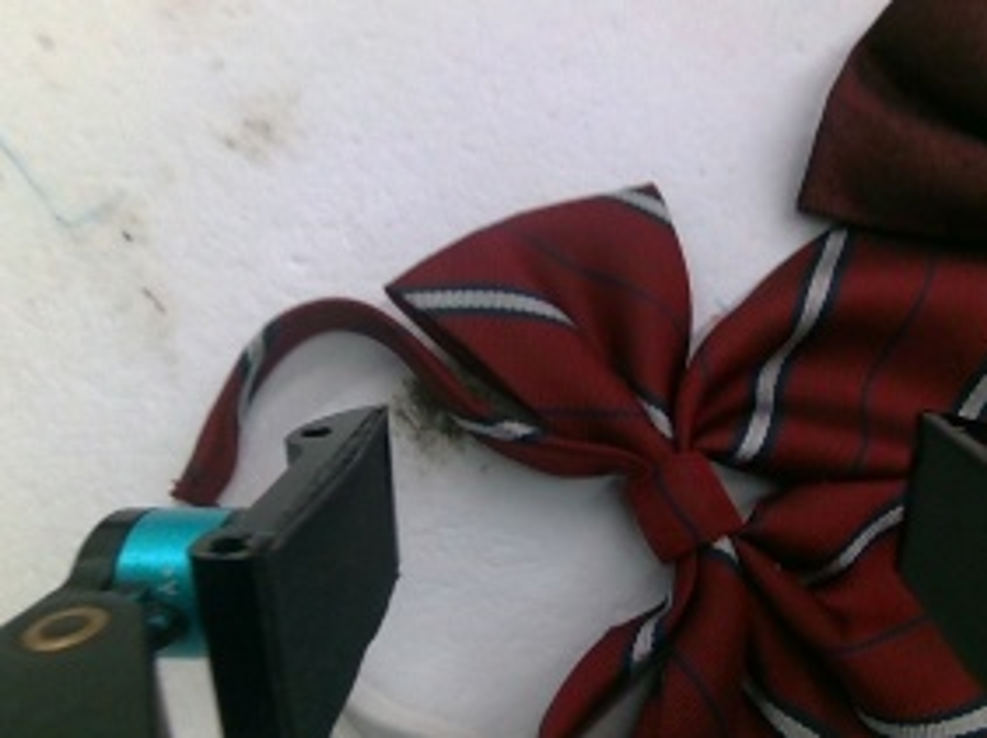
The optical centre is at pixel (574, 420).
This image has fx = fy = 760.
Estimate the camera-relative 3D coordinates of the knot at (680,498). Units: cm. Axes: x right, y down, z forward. (1.8, 1.3, 12.8)
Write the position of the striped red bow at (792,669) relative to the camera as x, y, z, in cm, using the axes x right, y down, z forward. (3.6, 4.2, 12.6)
